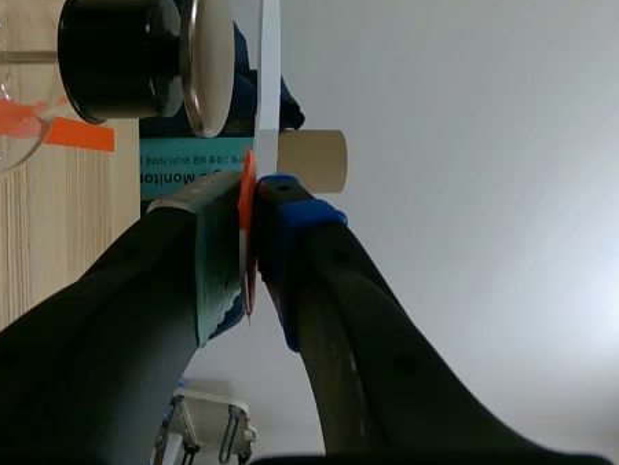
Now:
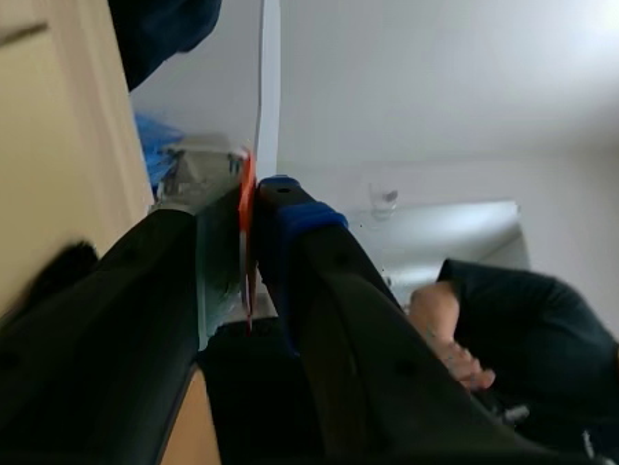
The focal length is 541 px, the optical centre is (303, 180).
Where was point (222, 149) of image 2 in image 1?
[223, 398]
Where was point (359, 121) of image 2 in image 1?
hidden
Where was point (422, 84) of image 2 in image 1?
[441, 352]
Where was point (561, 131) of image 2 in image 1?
[590, 412]
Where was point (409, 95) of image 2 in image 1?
hidden
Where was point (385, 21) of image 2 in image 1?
[406, 289]
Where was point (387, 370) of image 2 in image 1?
on the gripper
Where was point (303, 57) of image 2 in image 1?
hidden
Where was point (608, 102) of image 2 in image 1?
out of view
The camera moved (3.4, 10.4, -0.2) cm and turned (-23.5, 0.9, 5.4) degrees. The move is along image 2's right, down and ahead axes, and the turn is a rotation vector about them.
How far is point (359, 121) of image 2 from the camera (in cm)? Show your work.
Match in image 1: hidden, so can't triangulate
Depth ~ 218.3 cm
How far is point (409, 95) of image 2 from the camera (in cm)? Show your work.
Match in image 1: hidden, so can't triangulate
Depth ~ 201.0 cm
